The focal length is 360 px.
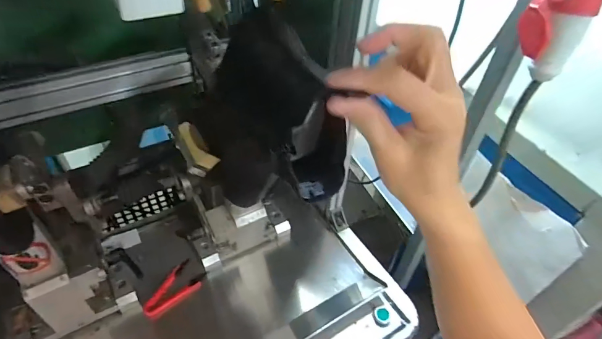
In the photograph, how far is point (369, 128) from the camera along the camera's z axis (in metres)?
0.237

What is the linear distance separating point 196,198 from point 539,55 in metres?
0.530

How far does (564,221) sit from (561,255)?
65 mm

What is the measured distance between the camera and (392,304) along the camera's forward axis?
65.0 cm

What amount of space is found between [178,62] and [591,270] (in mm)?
795

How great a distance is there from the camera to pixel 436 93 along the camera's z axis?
0.224 meters

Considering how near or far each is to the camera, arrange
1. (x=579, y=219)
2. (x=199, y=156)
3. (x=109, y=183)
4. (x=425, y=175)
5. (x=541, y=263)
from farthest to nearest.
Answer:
(x=109, y=183)
(x=541, y=263)
(x=579, y=219)
(x=199, y=156)
(x=425, y=175)

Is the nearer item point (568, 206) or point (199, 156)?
point (199, 156)

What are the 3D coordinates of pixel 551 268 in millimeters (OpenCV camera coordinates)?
(447, 177, 650)

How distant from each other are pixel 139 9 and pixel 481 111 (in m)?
0.495

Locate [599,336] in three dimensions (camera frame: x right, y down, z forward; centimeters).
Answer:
(59.1, 33.1, 72.0)

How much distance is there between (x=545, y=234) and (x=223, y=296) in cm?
67.5

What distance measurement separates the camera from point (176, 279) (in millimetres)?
649

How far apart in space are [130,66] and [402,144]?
567 millimetres

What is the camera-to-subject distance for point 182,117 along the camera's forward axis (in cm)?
49.5

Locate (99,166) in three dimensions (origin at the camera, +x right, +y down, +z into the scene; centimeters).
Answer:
(-46.1, -0.6, 83.0)

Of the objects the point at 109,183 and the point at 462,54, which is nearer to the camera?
the point at 462,54

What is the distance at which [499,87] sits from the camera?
1.734ft

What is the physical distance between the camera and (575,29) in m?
0.395

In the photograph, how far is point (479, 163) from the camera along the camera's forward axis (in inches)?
26.54

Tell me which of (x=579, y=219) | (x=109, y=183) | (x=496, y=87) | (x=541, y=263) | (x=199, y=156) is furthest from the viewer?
(x=109, y=183)

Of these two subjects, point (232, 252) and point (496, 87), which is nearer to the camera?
point (496, 87)

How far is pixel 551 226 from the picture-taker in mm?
635
